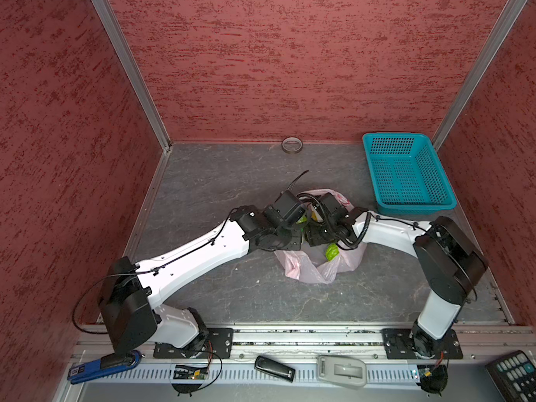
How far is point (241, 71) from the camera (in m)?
0.999
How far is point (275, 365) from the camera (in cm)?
69.9
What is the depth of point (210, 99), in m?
1.099
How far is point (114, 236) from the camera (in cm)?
91.4
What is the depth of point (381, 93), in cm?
107.7
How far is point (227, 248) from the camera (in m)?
0.494
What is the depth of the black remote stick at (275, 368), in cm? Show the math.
Endpoints: (255, 361), (295, 376)
Real span ≈ 10.8 cm
Apparent span = √((295 − 255)² + (376 − 361)²) = 43 px
Focal length ≈ 280 px
Distance from the camera = focal length × real span ÷ apparent span = 280 × 10.8 ÷ 43 = 70.3 cm
